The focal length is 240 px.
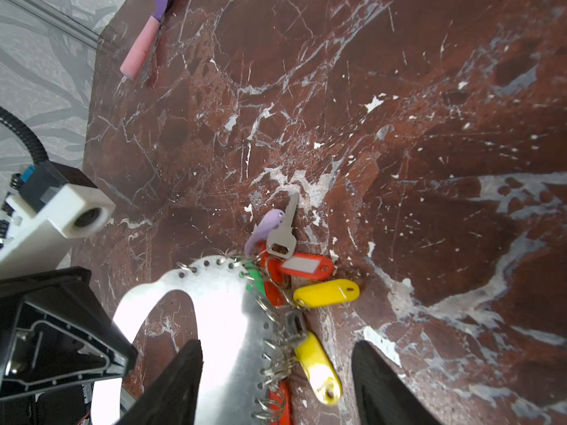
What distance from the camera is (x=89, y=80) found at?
66.8 cm

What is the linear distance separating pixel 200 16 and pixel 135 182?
25.9cm

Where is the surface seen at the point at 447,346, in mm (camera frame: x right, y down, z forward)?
(94, 72, 142)

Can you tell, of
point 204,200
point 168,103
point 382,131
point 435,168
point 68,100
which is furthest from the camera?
point 68,100

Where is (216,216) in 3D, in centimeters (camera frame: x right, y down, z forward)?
(-7.7, 0.4, 27.0)

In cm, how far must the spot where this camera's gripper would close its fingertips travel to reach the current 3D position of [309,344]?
10.1

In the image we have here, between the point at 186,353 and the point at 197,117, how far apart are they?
11.59 inches

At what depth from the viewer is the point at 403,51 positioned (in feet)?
0.572

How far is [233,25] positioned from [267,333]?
32.0 centimetres

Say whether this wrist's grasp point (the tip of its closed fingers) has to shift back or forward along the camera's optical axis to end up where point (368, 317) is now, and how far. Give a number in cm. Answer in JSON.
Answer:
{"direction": "forward", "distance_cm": 7.4}

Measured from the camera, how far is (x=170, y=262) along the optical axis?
31.1cm

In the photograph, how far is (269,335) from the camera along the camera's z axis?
168mm

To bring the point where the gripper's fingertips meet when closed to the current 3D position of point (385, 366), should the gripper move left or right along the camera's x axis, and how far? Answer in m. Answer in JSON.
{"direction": "right", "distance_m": 0.037}

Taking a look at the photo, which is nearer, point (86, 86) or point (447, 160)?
point (447, 160)

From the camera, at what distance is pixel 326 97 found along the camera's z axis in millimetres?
205

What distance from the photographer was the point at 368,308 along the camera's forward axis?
0.168 meters

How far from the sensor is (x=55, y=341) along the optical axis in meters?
0.162

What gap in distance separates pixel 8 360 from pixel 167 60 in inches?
15.48

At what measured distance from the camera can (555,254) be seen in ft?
0.404

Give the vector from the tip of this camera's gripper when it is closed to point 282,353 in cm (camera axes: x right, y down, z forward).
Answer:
(0.4, 4.4, 7.7)

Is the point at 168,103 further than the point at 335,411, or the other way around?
the point at 168,103

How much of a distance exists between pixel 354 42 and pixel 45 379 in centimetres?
31.8

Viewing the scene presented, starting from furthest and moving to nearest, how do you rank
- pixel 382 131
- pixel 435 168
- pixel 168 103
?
pixel 168 103
pixel 382 131
pixel 435 168

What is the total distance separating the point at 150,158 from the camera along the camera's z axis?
1.234 ft

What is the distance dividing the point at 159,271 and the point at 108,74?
0.492m

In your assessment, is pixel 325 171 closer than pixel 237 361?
No

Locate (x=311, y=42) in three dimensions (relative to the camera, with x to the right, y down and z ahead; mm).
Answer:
(25, -145, 221)
